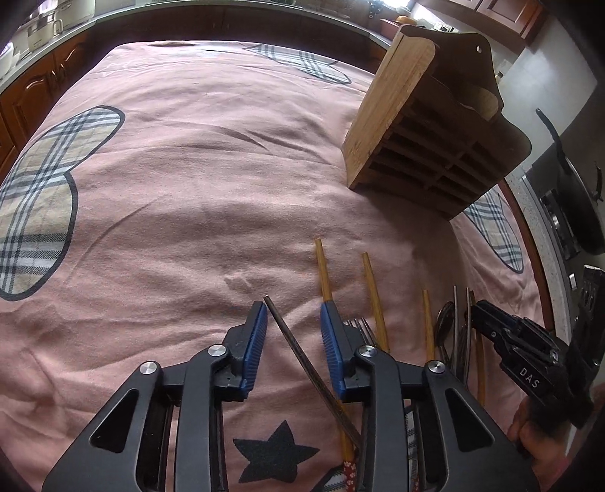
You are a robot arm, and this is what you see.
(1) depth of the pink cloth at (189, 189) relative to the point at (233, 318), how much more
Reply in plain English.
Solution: The front-to-back separation from the point at (233, 318) back to the pink cloth at (189, 189) is 26 millimeters.
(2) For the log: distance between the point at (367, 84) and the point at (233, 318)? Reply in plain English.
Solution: From the point at (367, 84) to the point at (233, 318) it is 435 millimeters.
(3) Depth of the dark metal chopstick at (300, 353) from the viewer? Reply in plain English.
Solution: The depth of the dark metal chopstick at (300, 353) is 119 millimeters.
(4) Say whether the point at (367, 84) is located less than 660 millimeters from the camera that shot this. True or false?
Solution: true
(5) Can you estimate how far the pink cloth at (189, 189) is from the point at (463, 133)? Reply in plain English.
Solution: Straight-line distance, the point at (463, 133) to the pink cloth at (189, 189): 202 millimeters.
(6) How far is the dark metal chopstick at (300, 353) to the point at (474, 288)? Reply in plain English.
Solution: The direct distance between the dark metal chopstick at (300, 353) and the point at (474, 288) works out to 198 millimeters.
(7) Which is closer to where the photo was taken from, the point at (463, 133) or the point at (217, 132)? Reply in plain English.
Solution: Weighing the point at (463, 133) against the point at (217, 132) for camera distance, the nearer is the point at (463, 133).
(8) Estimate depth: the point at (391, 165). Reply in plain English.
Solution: As far as I can tell, the point at (391, 165) is 164 millimeters from the camera.
